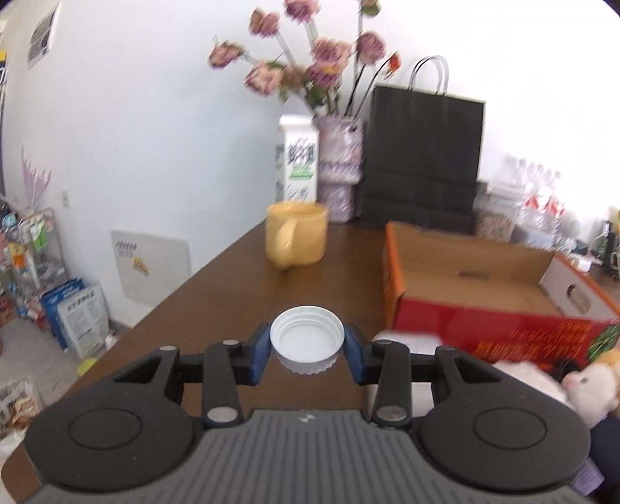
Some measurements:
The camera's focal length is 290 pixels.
lens-to-point x=465, y=208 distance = 56.8 cm
point-to-point distance point x=442, y=36–point x=460, y=214 = 46.7 cm
camera depth of point x=460, y=214 = 57.7 cm
viewer distance to point x=421, y=153 = 55.9 cm
depth diff point x=126, y=178 - point x=520, y=228 = 33.9 cm
viewer distance to point x=442, y=36 = 50.9 cm
measured depth of point x=205, y=171 = 80.8 cm
